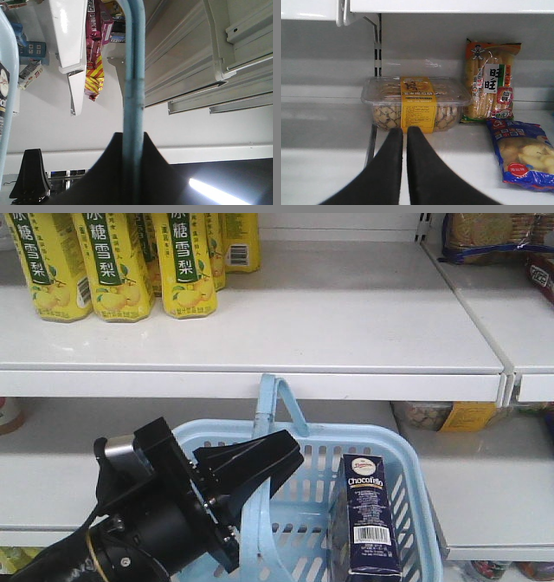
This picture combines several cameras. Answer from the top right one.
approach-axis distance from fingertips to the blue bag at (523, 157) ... 22.7 cm
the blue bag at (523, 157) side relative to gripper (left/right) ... right
